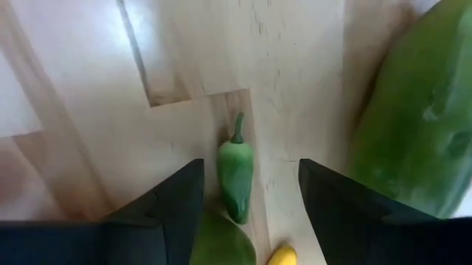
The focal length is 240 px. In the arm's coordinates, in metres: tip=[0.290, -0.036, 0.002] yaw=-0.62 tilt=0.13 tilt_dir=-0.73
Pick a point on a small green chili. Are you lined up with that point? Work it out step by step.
Small green chili: at (236, 173)
Going straight down, the gripper lands at: (255, 167)
Gap right in the picture ≈ -0.009 m
Gap up in the picture ≈ -0.001 m
Picture right, in the arm's axes = (cos(yaw), sin(yaw)) = (cos(-0.62), sin(-0.62)) = (0.814, -0.581)
Picture up, in the arm's axes = (-sin(yaw), cos(yaw)) = (0.581, 0.814)
Move = gap right * picture right + gap up * picture up = -0.009 * (0.814, -0.581) + (-0.001) * (0.581, 0.814) = (-0.008, 0.004) m
New position = tip + move = (0.290, -0.036) + (-0.008, 0.004) = (0.282, -0.032) m
Distance to move = sqrt((-0.008)^2 + 0.004^2) = 0.009 m
Lined up (within 0.02 m)? 0.009 < 0.02, so yes
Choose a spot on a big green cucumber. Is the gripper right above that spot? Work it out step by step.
Big green cucumber: at (420, 110)
Going straight down, the gripper lands at: (255, 167)
Gap right in the picture ≈ 0.060 m
Gap up in the picture ≈ 0.032 m
Picture right, in the arm's axes = (cos(yaw), sin(yaw)) = (cos(-0.62), sin(-0.62)) = (0.814, -0.581)
Picture up, in the arm's axes = (-sin(yaw), cos(yaw)) = (0.581, 0.814)
Move = gap right * picture right + gap up * picture up = 0.060 * (0.814, -0.581) + 0.032 * (0.581, 0.814) = (0.067, -0.009) m
New position = tip + move = (0.290, -0.036) + (0.067, -0.009) = (0.357, -0.045) m
Distance to move = sqrt(0.067^2 + (-0.009)^2) = 0.068 m
Lined up (within 0.02 m)? 0.068 >= 0.02, so no
